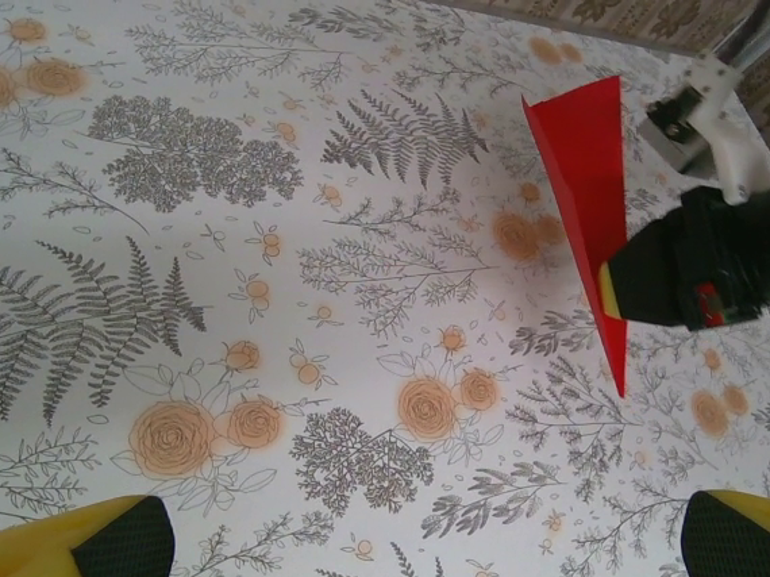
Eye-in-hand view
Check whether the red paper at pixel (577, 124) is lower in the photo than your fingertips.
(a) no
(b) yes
a
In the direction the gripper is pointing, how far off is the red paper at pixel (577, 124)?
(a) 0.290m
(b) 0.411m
a
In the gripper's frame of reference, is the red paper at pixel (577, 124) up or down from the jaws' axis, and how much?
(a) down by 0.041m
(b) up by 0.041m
b
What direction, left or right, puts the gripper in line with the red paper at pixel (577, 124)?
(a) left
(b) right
b
